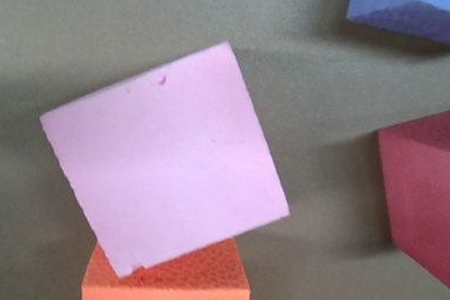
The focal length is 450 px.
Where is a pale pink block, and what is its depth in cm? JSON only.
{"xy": [164, 153], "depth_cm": 14.0}
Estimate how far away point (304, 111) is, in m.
0.20
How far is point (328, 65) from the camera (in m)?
0.19
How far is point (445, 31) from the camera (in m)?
0.17
